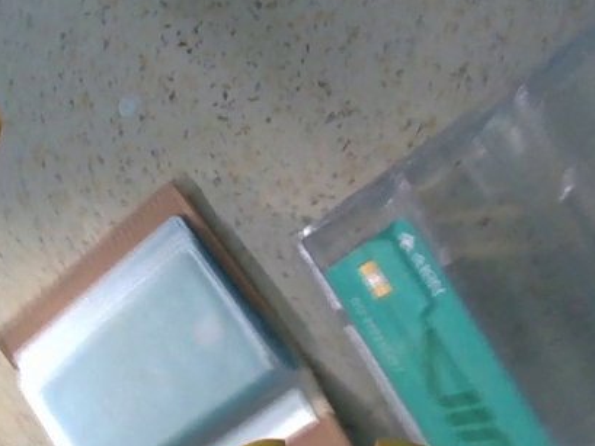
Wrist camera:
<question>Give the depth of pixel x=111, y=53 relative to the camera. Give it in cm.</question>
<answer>22.4 centimeters.</answer>
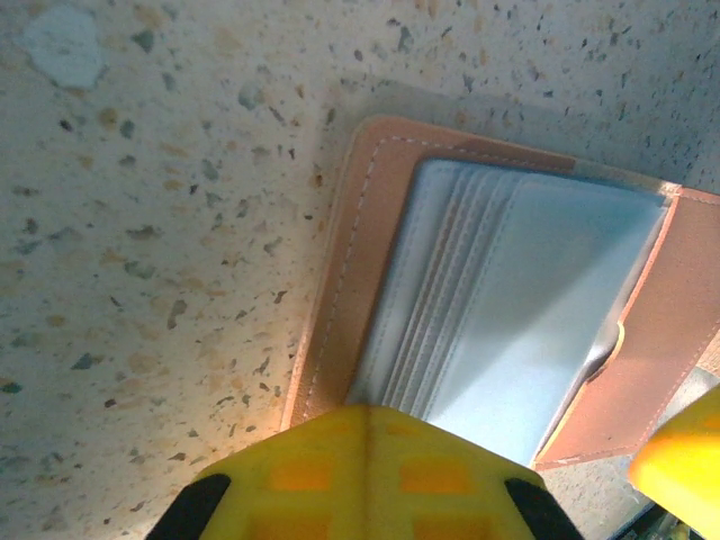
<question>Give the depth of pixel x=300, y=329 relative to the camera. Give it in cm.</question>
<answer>8.2 centimeters.</answer>
